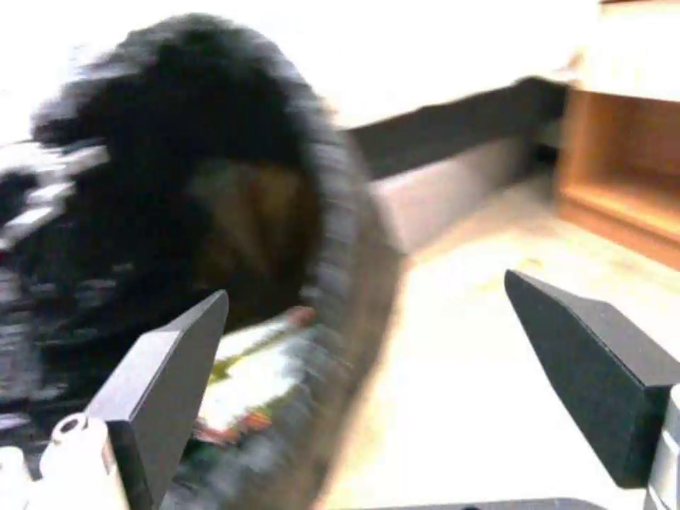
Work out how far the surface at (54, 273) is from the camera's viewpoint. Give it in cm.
31.1 cm
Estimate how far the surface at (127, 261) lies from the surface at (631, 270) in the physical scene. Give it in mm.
996 mm
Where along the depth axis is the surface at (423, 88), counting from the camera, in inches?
29.8 in
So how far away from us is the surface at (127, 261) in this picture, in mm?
357 mm
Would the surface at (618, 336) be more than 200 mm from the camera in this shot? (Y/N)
N
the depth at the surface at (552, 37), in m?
0.843 m
